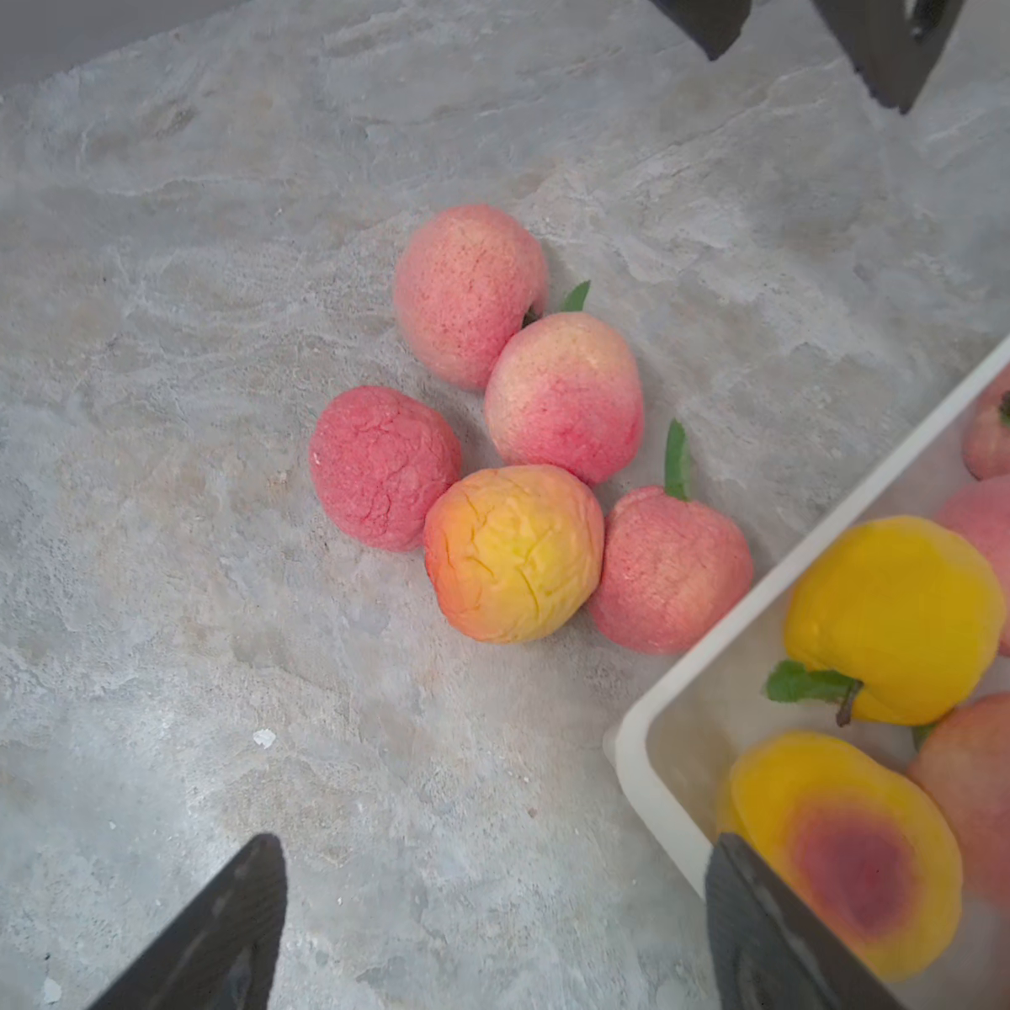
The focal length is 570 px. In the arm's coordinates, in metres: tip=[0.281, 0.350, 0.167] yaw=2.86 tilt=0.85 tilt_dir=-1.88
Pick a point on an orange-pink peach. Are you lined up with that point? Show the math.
Orange-pink peach: at (473, 271)
Spot straight below the gripper: (484, 812)
Gap right in the image: about -0.008 m
Gap up in the image: about 0.199 m
Image right, in the arm's axes = (cos(yaw), sin(yaw)) = (cos(2.86), sin(2.86)) = (-0.961, 0.278)
Image up, in the arm's axes = (-sin(yaw), cos(yaw)) = (-0.278, -0.961)
Move = gap right * image right + gap up * image up = -0.008 * (-0.961, 0.278) + 0.199 * (-0.278, -0.961) = (-0.048, -0.193) m
Target = tip + move = (0.281, 0.350) + (-0.048, -0.193) = (0.233, 0.157) m
Distance to move = sqrt((-0.048)^2 + (-0.193)^2) = 0.199 m
Lined up (within 0.02 m)? 0.199 >= 0.02, so no
